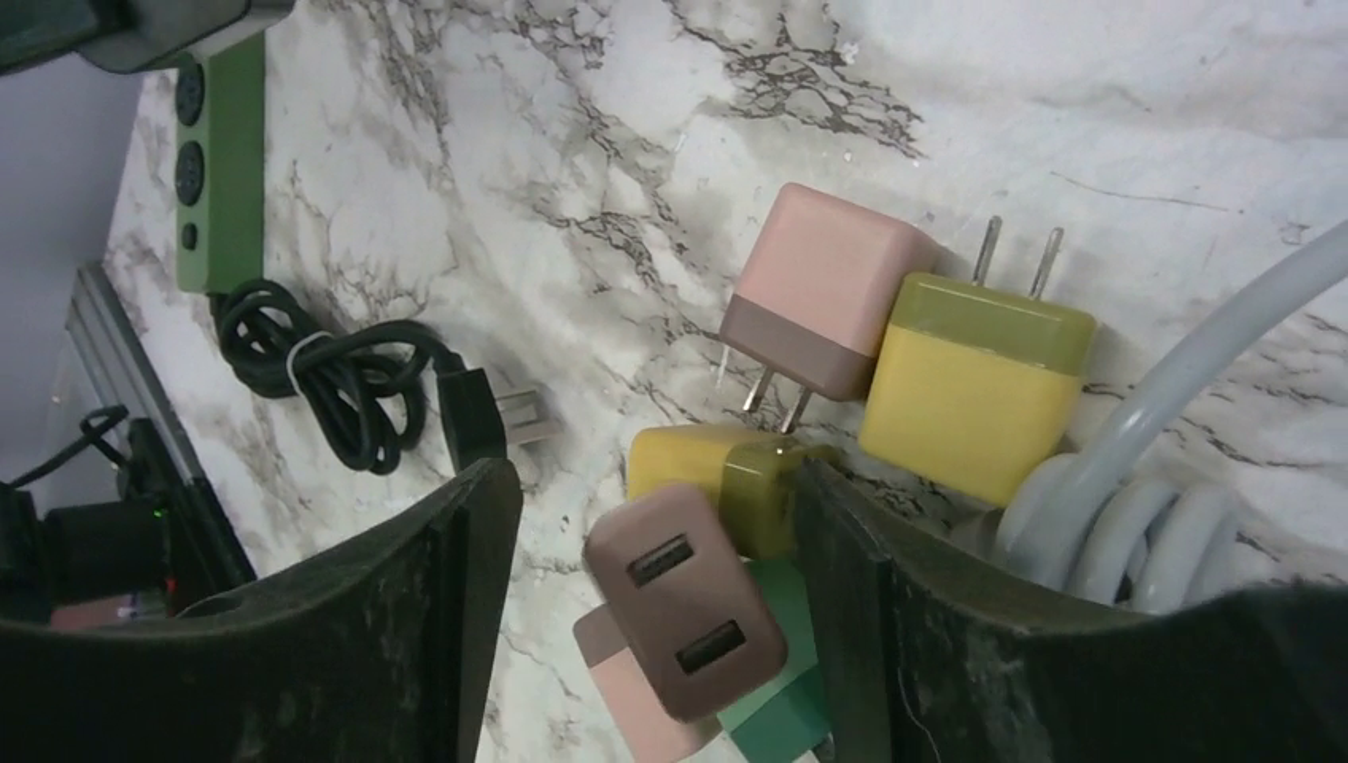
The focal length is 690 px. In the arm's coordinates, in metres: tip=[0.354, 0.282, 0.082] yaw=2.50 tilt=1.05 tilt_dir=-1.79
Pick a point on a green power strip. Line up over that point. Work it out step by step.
Green power strip: at (221, 83)
Spot straight below the gripper: (715, 466)
Gap right in the image ≈ -0.330 m
Gap up in the image ≈ 0.199 m
Image right, in the arm's axes = (cos(yaw), sin(yaw)) = (cos(2.50), sin(2.50)) = (-0.801, 0.598)
Image up, in the arm's axes = (-sin(yaw), cos(yaw)) = (-0.598, -0.801)
Move = gap right × image right + gap up × image up = -0.330 × (-0.801, 0.598) + 0.199 × (-0.598, -0.801) = (0.145, -0.357) m
Target = tip + move = (0.354, 0.282) + (0.145, -0.357) = (0.499, -0.075) m
Length of the move = √(0.145² + (-0.357)²) = 0.385 m
Lined up before moving (within 0.02 m)? 0.385 ≥ 0.02, so no
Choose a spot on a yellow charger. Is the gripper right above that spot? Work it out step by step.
Yellow charger: at (980, 369)
Spot straight below the gripper: (715, 466)
Gap right in the image ≈ 0.058 m
Gap up in the image ≈ 0.022 m
Image right, in the arm's axes = (cos(yaw), sin(yaw)) = (cos(2.50), sin(2.50)) = (-0.801, 0.598)
Image up, in the arm's axes = (-sin(yaw), cos(yaw)) = (-0.598, -0.801)
Move = gap right × image right + gap up × image up = 0.058 × (-0.801, 0.598) + 0.022 × (-0.598, -0.801) = (-0.060, 0.017) m
Target = tip + move = (0.354, 0.282) + (-0.060, 0.017) = (0.294, 0.299) m
Length of the move = √((-0.060)² + 0.017²) = 0.062 m
Lined up (within 0.02 m)? 0.062 ≥ 0.02, so no
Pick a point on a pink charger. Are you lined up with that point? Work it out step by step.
Pink charger: at (835, 255)
Spot straight below the gripper: (715, 466)
Gap right in the image ≈ 0.025 m
Gap up in the image ≈ 0.051 m
Image right, in the arm's axes = (cos(yaw), sin(yaw)) = (cos(2.50), sin(2.50)) = (-0.801, 0.598)
Image up, in the arm's axes = (-sin(yaw), cos(yaw)) = (-0.598, -0.801)
Move = gap right × image right + gap up × image up = 0.025 × (-0.801, 0.598) + 0.051 × (-0.598, -0.801) = (-0.051, -0.026) m
Target = tip + move = (0.354, 0.282) + (-0.051, -0.026) = (0.303, 0.256) m
Length of the move = √((-0.051)² + (-0.026)²) = 0.057 m
Lined up (within 0.02 m)? 0.057 ≥ 0.02, so no
